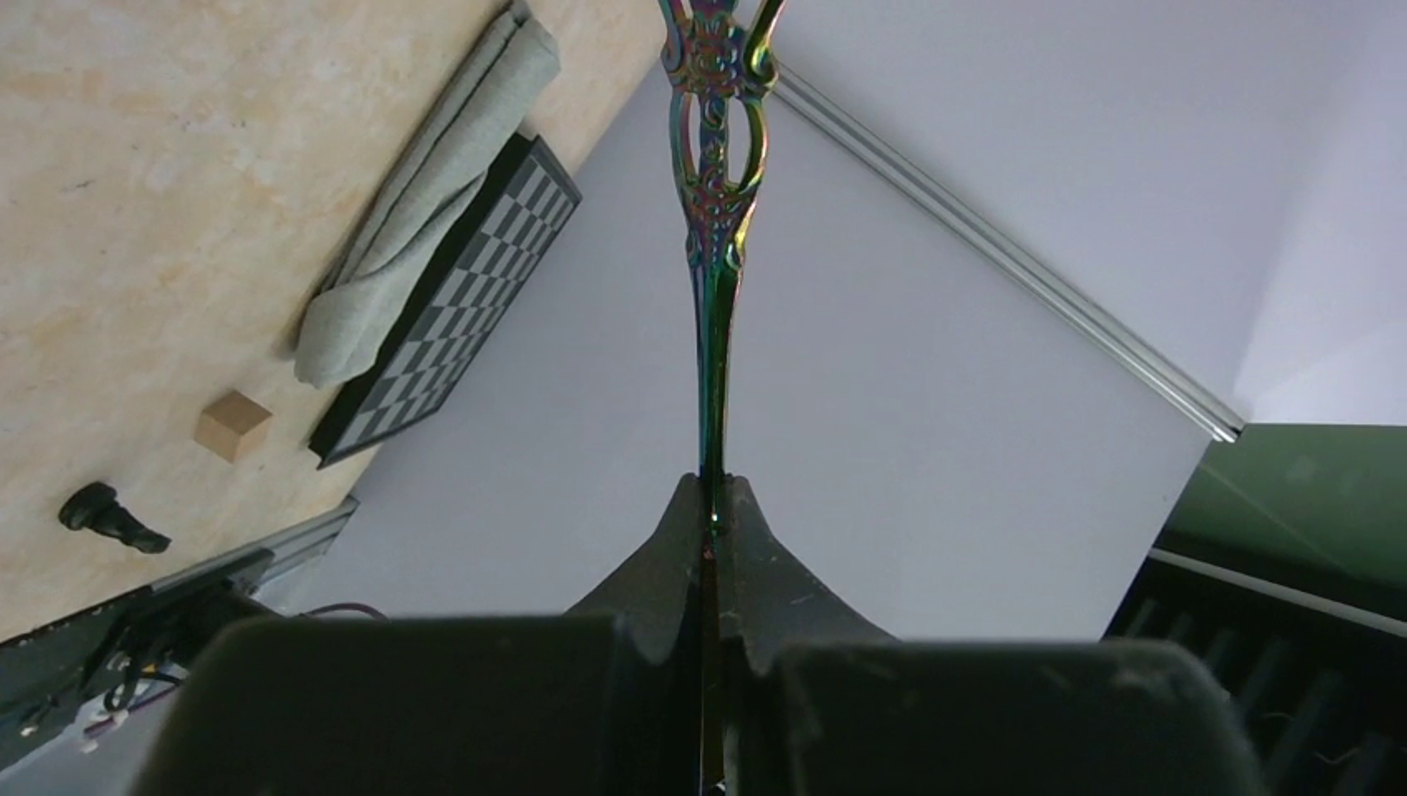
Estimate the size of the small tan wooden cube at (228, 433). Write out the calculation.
True size ≈ 3.5 cm
Opposite edges: (216, 453), (250, 399)
Size in the image = sqrt((250 - 216)^2 + (453 - 399)^2) = 64 px
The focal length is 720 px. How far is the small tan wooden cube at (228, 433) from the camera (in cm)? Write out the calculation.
Depth = focal length * true size / size in the image = 720 * 3.5 / 64 = 39.4 cm
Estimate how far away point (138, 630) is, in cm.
46.7
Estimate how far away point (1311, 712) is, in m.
1.605
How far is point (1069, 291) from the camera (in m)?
0.968
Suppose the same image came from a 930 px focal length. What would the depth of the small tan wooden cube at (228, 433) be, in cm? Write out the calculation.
Depth = focal length * true size / size in the image = 930 * 3.5 / 64 = 50.9 cm
